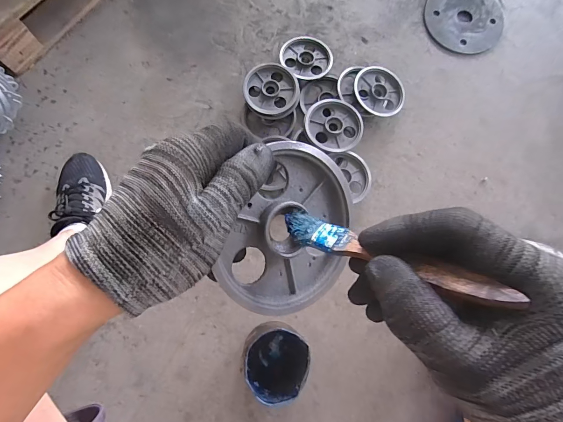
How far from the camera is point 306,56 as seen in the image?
793 mm

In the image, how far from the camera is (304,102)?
2.536 feet

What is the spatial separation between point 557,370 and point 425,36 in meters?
0.895

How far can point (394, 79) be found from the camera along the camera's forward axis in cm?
79.1

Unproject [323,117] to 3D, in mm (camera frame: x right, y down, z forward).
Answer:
(89, -204, 722)

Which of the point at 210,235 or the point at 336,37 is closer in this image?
the point at 210,235

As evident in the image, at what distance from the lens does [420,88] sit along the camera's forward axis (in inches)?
31.94

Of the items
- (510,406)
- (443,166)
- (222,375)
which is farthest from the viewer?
(443,166)

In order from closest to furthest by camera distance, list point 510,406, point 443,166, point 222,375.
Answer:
1. point 510,406
2. point 222,375
3. point 443,166

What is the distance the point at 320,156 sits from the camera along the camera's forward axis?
244 mm

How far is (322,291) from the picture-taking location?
0.845 ft

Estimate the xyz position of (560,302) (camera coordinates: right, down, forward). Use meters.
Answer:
(0.116, 0.039, 0.146)

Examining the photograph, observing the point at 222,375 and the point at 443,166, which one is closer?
the point at 222,375

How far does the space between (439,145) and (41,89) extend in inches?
37.33

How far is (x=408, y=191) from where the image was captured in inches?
29.75

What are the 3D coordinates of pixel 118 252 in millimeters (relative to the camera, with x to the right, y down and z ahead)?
(-81, 21, 155)

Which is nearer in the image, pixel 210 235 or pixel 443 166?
pixel 210 235

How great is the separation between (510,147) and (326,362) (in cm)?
65.4

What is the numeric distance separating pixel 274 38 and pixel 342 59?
0.175m

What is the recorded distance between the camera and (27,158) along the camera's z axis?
2.305 ft

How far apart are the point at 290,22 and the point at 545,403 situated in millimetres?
878

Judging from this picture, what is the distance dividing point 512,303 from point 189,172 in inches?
6.41

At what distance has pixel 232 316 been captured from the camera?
67.8 centimetres
